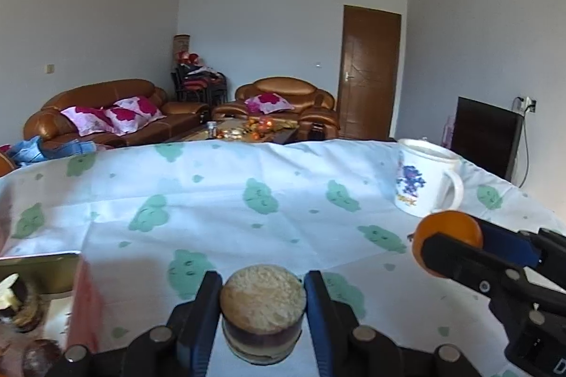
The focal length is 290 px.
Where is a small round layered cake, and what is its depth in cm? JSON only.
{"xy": [261, 297], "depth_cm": 10.8}
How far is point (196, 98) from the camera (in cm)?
383.6
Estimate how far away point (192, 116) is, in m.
3.157
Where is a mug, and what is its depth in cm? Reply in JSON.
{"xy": [426, 167], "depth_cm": 34.2}
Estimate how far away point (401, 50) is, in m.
3.503
